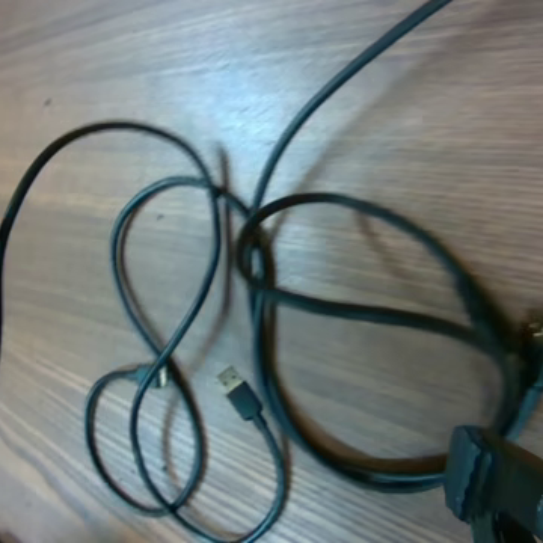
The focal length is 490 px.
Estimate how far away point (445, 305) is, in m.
0.231
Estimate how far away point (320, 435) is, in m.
0.275
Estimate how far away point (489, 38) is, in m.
0.213
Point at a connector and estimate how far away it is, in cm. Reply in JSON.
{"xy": [240, 394], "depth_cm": 30.1}
